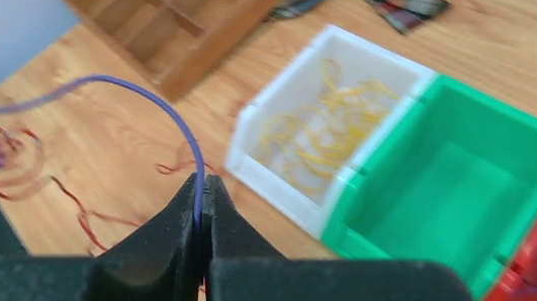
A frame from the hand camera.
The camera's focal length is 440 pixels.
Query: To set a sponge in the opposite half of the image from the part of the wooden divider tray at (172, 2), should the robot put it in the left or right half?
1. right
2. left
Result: 1
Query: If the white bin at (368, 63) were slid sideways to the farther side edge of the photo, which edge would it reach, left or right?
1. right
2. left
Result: 2
